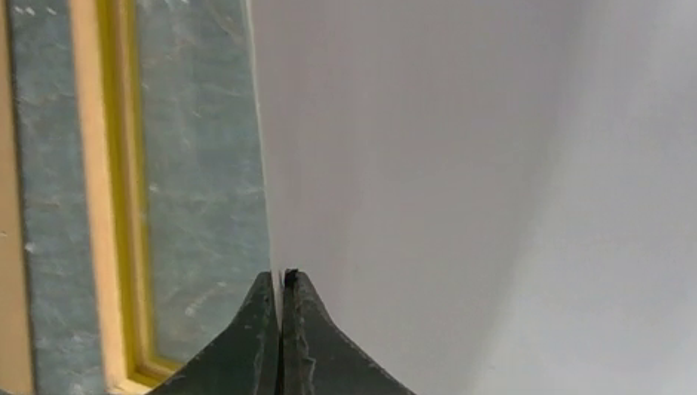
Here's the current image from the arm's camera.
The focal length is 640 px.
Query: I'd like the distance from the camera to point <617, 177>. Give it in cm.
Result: 22.4 cm
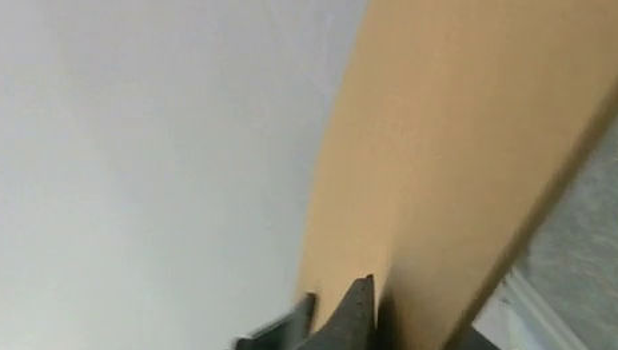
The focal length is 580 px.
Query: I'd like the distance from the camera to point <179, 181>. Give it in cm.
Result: 61.7 cm
